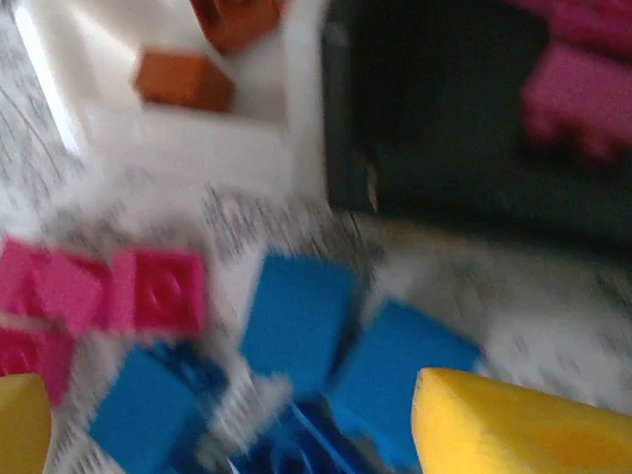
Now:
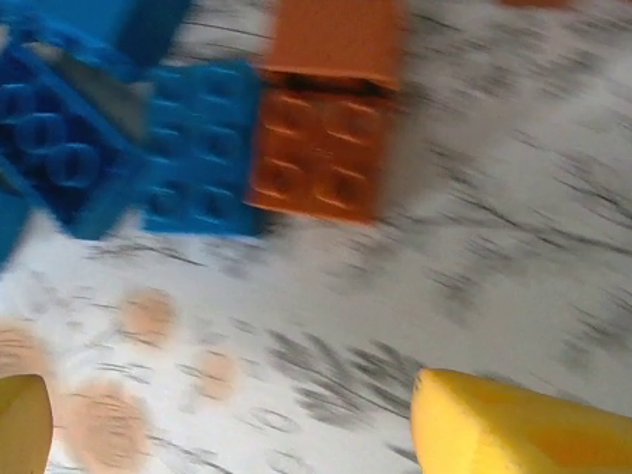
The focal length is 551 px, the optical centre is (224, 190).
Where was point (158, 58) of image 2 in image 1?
hidden
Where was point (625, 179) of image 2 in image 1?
out of view
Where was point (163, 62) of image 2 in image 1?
hidden
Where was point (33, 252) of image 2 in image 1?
out of view
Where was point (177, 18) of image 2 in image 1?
hidden
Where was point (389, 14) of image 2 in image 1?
out of view
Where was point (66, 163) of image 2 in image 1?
out of view
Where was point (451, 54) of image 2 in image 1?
out of view
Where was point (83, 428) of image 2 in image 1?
out of view
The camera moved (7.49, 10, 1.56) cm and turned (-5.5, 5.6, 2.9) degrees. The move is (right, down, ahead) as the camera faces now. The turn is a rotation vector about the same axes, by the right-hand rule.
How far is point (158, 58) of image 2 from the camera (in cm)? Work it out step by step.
Same point in image 1: hidden, so can't triangulate
Depth by eye ≈ 17.3 cm
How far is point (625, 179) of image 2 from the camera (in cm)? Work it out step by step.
Same point in image 1: out of view, so can't triangulate
Depth by eye ≈ 13.1 cm
